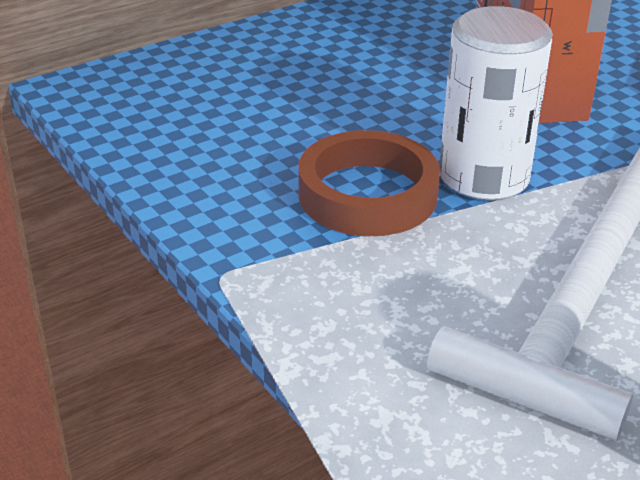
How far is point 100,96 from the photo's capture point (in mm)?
869

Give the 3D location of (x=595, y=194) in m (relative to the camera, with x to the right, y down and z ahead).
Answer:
(0.198, -0.033, 0.761)

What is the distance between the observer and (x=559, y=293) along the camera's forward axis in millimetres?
634

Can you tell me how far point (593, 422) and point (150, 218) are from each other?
0.333m

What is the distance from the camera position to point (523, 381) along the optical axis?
1.891ft

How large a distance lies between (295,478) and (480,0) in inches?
29.56

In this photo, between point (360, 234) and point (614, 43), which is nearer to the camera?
point (360, 234)

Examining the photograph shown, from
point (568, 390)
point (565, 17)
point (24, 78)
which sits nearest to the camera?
point (568, 390)

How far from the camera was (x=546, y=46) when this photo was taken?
690 mm

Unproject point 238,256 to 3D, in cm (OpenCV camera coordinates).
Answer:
(-5.4, 1.1, 70.0)

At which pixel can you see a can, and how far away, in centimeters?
(493,101), 70.0 centimeters

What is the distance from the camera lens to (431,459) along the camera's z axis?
560 millimetres

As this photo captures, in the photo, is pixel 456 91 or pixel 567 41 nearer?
pixel 456 91

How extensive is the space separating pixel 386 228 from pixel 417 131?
0.143m

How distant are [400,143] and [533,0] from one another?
5.74 inches

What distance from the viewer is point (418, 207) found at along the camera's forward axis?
2.354 ft

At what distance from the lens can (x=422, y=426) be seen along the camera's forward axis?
1.898ft

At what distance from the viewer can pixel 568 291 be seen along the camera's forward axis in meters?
0.633
